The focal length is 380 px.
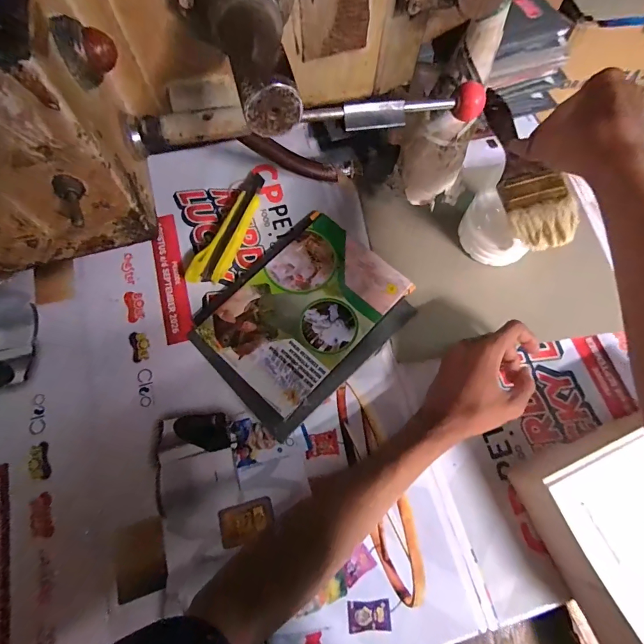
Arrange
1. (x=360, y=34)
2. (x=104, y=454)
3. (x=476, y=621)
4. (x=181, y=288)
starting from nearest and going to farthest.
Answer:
(x=360, y=34)
(x=476, y=621)
(x=104, y=454)
(x=181, y=288)

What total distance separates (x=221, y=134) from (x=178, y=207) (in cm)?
25.2

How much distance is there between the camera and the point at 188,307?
445mm

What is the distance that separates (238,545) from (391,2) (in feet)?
1.507

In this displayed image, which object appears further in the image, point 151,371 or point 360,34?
point 151,371

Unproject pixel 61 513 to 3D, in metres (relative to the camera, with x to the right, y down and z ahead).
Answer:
(-0.254, 0.186, 0.370)

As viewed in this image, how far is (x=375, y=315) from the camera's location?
17.18 inches

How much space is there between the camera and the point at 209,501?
0.376 m

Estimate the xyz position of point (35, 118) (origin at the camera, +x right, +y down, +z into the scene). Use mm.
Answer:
(-129, -92, 171)

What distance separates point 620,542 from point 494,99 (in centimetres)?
43.6

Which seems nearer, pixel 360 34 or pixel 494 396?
pixel 360 34

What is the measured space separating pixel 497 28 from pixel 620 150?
0.430ft

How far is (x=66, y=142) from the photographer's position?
7.28 inches

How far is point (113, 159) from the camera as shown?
21.7 centimetres

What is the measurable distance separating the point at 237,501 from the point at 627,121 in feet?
1.476

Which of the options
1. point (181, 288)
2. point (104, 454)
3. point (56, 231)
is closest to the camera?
point (56, 231)

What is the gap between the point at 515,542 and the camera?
36.6 centimetres

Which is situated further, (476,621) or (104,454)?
(104,454)

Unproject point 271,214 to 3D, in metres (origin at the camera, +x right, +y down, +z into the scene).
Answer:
(-0.066, -0.138, 0.491)

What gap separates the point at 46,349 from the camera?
0.422 metres

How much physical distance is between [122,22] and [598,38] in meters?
1.531

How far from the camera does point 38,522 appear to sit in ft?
1.196

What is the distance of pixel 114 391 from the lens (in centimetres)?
41.0
